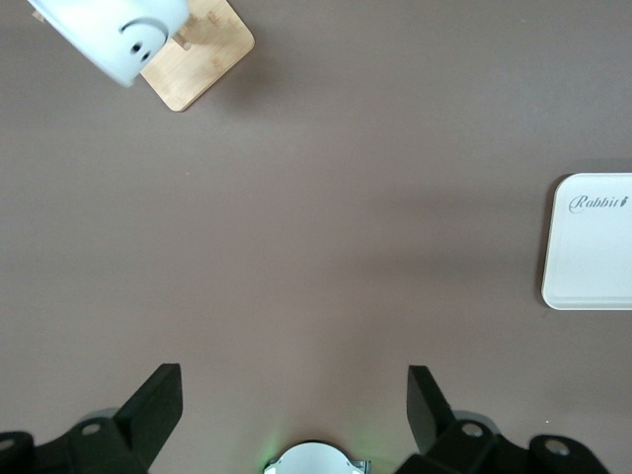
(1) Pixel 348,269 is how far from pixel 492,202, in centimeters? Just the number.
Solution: 24.8
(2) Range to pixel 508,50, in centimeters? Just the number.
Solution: 54.2
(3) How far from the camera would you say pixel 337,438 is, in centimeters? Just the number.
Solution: 70.0
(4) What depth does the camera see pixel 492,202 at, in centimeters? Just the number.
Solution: 59.3
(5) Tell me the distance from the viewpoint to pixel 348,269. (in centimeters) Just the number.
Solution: 62.4
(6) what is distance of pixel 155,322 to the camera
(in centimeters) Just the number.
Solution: 65.4
